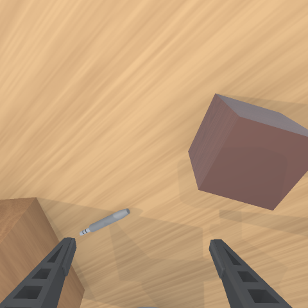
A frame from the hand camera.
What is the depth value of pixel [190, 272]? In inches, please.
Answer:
Approximately 8.0 inches
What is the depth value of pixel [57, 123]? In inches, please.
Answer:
Approximately 5.0 inches
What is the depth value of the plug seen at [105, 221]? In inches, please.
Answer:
Approximately 6.4 inches
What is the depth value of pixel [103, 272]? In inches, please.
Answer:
Approximately 8.2 inches
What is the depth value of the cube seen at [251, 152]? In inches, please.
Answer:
Approximately 3.6 inches
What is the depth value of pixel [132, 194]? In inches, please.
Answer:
Approximately 6.1 inches
